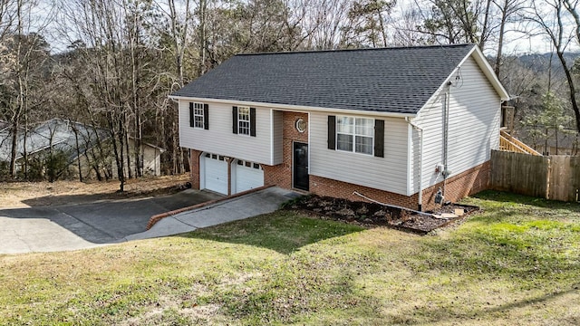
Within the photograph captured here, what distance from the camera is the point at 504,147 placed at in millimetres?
20672

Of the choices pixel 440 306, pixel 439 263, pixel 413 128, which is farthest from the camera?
pixel 413 128

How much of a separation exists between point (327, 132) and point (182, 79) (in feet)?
46.3

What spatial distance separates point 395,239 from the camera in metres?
12.6

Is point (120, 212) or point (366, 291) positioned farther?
point (120, 212)

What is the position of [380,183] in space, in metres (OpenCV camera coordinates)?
(2.89, 0.65, 14.57)

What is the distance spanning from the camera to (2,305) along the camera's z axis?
27.2 feet

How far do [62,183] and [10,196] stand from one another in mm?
4131

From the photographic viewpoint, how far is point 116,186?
2577cm

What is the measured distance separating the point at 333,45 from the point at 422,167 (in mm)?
22298

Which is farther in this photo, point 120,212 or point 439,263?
point 120,212

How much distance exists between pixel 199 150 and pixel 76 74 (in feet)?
33.0

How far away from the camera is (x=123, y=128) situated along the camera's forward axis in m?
27.0

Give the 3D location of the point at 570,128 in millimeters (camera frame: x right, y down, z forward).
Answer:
(24233, -3014, 39281)

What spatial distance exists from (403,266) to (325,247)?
2.17 metres

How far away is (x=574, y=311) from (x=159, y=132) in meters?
29.9

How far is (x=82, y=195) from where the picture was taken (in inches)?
889

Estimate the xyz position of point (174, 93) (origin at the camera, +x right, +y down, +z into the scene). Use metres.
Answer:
(-5.73, -3.44, 22.56)

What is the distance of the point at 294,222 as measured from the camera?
14570 mm

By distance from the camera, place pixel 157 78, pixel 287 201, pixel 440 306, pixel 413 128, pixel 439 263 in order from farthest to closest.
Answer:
1. pixel 157 78
2. pixel 287 201
3. pixel 413 128
4. pixel 439 263
5. pixel 440 306

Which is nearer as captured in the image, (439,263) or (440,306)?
(440,306)

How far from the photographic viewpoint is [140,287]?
9.20 meters

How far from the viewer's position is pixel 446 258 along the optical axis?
11.0 metres
